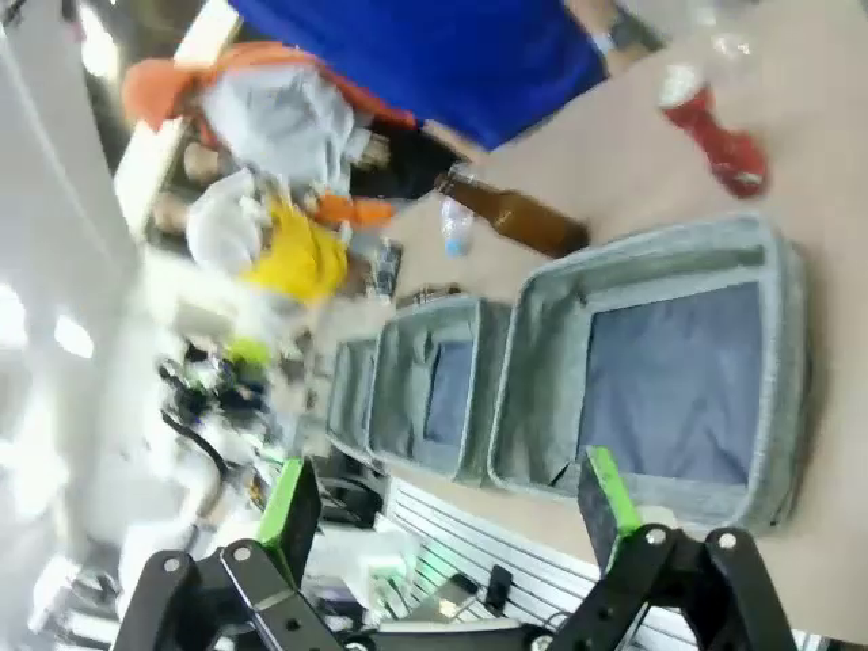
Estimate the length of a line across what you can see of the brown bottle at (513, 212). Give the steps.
Actual size ≈ 5.1 cm
Endpoints: (502, 235), (523, 194)
Apparent size = √((523 - 502)² + (235 - 194)²) = 46 px
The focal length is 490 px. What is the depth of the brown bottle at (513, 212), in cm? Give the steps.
Depth = focal length · actual size / apparent size = 490 · 5.1 / 46 = 54.3 cm
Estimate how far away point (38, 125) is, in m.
2.029
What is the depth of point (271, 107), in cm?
123.3
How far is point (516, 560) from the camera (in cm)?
72.8
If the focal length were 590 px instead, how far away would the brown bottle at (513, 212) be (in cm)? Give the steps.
Depth = focal length · actual size / apparent size = 590 · 5.1 / 46 = 65.4 cm
